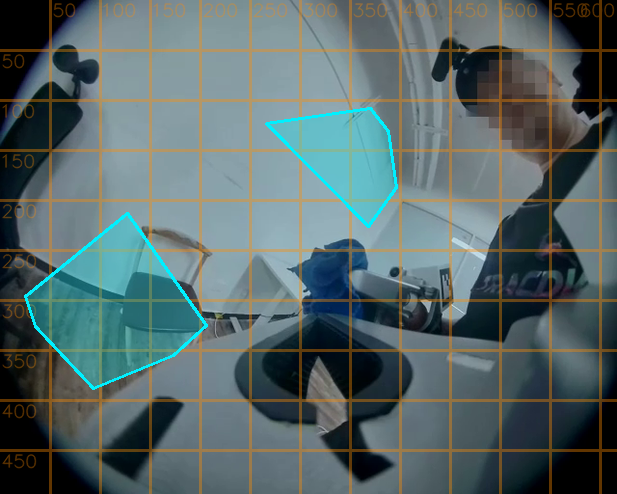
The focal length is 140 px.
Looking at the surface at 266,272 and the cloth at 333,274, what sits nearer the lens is the cloth at 333,274.
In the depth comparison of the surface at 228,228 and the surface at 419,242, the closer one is the surface at 228,228.
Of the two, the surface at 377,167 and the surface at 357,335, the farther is the surface at 377,167.
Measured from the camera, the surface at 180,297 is 24 inches away.
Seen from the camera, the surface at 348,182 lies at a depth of 54 inches.
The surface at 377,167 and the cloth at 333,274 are 76 inches apart.
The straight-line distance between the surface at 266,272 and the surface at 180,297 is 29 inches.
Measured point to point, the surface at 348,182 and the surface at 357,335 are 60 inches apart.
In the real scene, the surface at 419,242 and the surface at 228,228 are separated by 82 inches, point to point.
